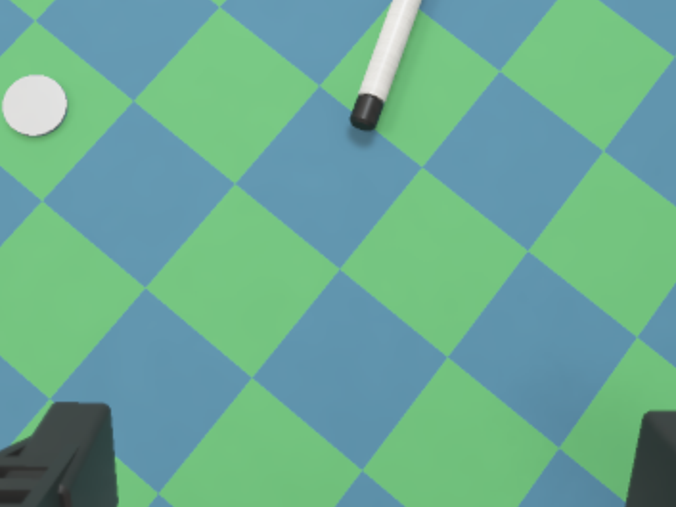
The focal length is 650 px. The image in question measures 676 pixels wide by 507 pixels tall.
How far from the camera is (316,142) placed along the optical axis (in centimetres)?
20.3

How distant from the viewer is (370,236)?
0.660ft

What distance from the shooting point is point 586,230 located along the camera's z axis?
20.9cm

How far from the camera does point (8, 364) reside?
0.186 metres

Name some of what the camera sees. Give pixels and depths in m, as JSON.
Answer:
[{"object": "coin", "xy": [35, 106], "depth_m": 0.192}, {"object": "pen", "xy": [403, 8], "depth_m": 0.201}]

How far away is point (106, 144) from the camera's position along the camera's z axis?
19.6cm

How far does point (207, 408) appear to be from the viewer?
190 mm

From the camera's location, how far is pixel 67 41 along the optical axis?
0.649 ft

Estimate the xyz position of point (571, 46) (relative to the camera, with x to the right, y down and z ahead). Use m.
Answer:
(0.076, -0.068, 0.215)

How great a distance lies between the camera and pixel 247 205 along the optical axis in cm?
19.8
